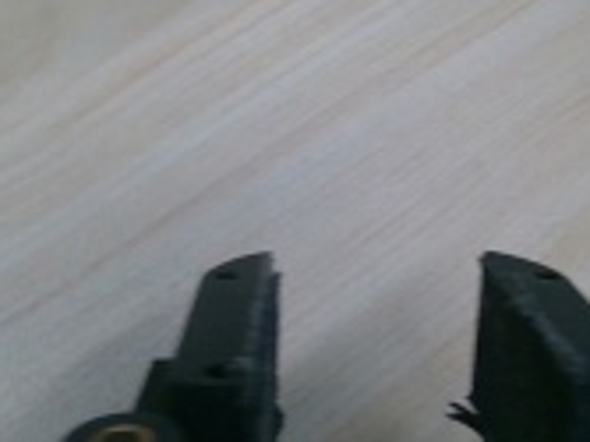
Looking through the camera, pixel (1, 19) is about 154 millimeters away.
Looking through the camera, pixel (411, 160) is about 148 millimeters away.
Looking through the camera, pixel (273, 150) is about 146 millimeters away.
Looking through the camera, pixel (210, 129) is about 146 millimeters away.
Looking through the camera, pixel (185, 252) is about 133 millimeters away.
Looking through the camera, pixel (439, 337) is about 131 millimeters away.
